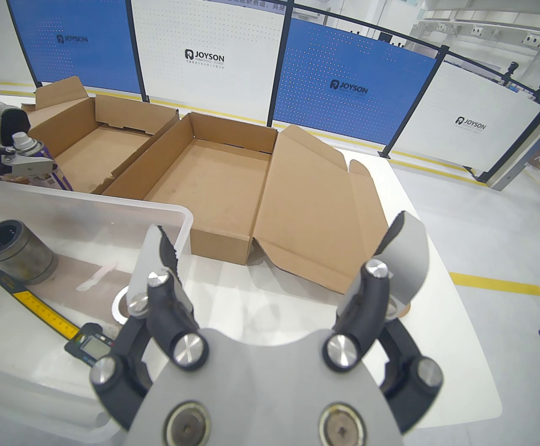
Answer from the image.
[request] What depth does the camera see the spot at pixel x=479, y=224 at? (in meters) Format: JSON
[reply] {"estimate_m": 1.73}
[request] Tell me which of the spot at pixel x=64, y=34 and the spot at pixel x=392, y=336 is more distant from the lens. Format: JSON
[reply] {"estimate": "spot at pixel x=64, y=34"}
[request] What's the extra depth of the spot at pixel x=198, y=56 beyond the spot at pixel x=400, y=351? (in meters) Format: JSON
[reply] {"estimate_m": 1.90}
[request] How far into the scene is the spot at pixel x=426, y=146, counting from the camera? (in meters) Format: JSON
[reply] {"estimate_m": 2.30}
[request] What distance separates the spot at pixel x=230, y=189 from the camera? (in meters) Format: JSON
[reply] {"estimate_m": 0.40}
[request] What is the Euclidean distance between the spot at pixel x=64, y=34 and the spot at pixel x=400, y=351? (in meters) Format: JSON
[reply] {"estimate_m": 3.46}
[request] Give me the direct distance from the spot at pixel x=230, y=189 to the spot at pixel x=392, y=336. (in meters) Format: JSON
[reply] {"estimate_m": 0.36}
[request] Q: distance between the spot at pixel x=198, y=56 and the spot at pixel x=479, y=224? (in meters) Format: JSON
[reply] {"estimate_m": 3.13}
